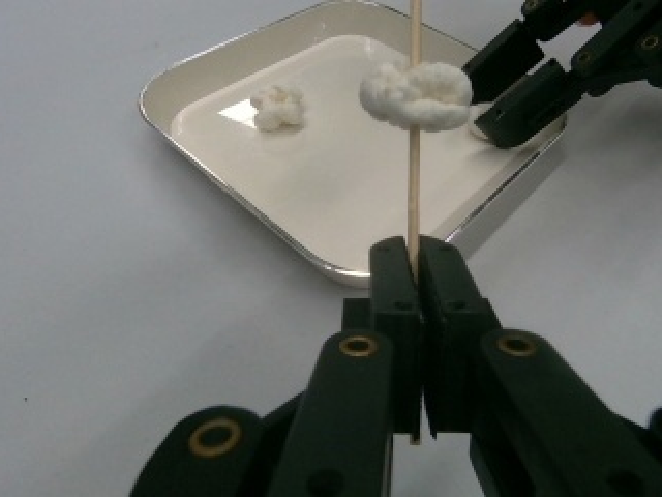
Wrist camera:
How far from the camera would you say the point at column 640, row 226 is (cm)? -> 18.0
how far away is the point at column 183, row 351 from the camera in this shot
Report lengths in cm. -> 14.6
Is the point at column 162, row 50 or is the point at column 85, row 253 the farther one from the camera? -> point at column 162, row 50
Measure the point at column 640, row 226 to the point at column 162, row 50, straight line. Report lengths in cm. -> 25.4
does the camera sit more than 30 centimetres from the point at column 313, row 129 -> Nope.
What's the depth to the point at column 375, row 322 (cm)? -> 7.6
